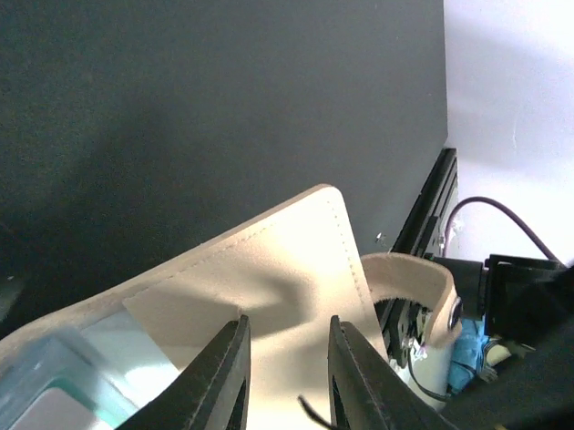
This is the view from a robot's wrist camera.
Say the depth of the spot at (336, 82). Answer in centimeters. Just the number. 21.3
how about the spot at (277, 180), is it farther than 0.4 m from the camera no
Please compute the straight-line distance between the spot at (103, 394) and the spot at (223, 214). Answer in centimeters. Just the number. 6.9
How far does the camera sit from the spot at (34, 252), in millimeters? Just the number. 84
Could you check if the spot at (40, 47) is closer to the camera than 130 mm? yes
